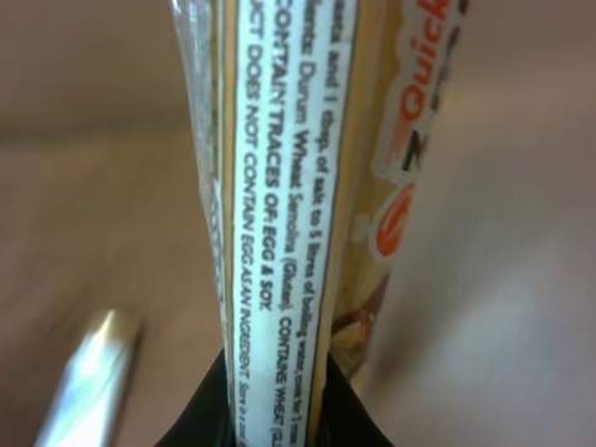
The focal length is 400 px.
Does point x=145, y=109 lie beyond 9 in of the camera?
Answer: Yes
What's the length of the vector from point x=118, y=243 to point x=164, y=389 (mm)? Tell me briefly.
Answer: As the crow flies, point x=118, y=243 to point x=164, y=389 is 193 mm.
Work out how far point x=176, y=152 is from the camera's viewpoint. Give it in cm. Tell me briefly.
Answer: The estimated depth of point x=176, y=152 from the camera is 53.2 cm.
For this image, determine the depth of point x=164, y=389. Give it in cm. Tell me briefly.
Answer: Point x=164, y=389 appears at a camera distance of 38.4 cm.
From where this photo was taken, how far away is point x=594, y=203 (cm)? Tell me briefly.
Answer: In camera coordinates, point x=594, y=203 has a depth of 35.7 cm.
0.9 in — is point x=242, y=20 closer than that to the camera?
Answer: No
